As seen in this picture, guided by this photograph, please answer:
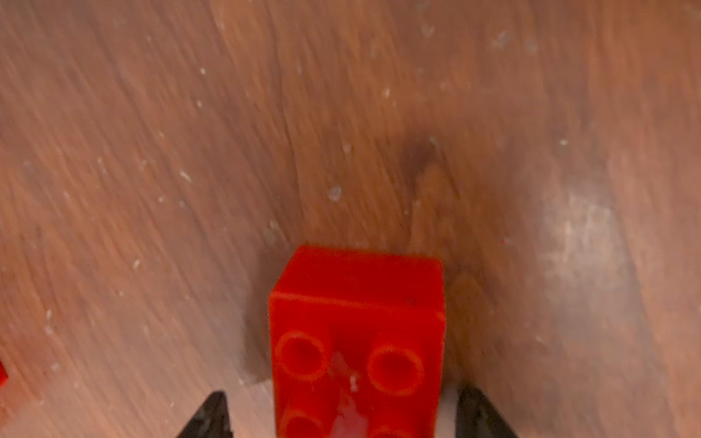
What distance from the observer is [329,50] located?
0.079 meters

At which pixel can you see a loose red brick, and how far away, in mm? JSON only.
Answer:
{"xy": [356, 355], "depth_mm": 82}

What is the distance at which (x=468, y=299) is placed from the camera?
9.2cm

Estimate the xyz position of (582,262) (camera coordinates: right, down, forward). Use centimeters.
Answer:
(4.7, 0.8, 8.5)

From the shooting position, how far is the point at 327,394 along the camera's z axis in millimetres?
86

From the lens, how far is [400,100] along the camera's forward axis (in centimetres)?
8.0

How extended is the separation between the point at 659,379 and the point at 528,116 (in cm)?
6.1

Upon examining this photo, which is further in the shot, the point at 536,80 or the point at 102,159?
the point at 102,159

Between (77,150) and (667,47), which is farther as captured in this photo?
(77,150)

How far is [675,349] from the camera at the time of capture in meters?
0.089

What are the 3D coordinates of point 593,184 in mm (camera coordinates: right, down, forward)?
(47, -7, 80)

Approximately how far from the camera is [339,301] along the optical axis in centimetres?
7.8

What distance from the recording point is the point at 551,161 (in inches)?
3.13

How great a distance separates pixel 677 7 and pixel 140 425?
0.514ft

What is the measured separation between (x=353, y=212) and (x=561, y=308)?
0.048 meters

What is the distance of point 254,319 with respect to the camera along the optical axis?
10.4 cm

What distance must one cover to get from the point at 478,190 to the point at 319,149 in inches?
1.33
